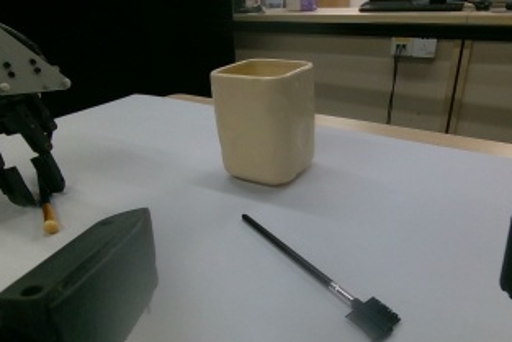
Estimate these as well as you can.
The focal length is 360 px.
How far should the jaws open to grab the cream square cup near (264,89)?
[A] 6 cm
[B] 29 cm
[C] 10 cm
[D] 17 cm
C
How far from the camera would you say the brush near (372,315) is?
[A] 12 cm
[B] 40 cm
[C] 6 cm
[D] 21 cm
D
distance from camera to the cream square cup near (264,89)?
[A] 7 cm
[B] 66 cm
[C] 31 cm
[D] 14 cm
C
